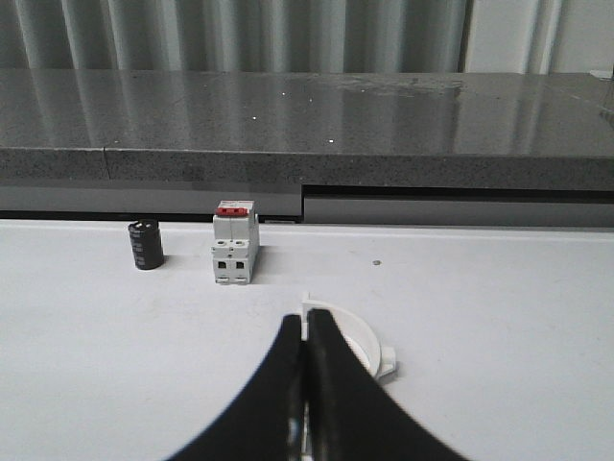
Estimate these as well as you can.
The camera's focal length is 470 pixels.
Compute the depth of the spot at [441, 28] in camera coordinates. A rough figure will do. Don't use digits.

one hundred three centimetres

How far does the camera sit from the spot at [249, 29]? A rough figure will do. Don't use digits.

one hundred six centimetres

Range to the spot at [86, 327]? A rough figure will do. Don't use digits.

forty-one centimetres

